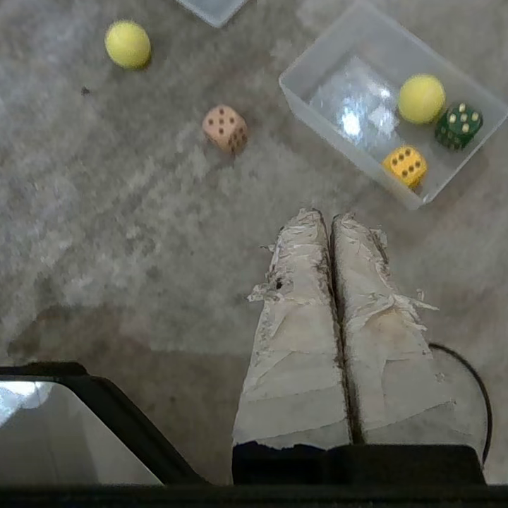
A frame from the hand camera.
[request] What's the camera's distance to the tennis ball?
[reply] 62.6 centimeters
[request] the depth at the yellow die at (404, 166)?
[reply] 61.5 centimeters
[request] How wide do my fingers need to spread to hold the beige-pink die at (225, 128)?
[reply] 6.7 centimeters
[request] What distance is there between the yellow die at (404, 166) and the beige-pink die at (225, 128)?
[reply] 25.6 centimeters
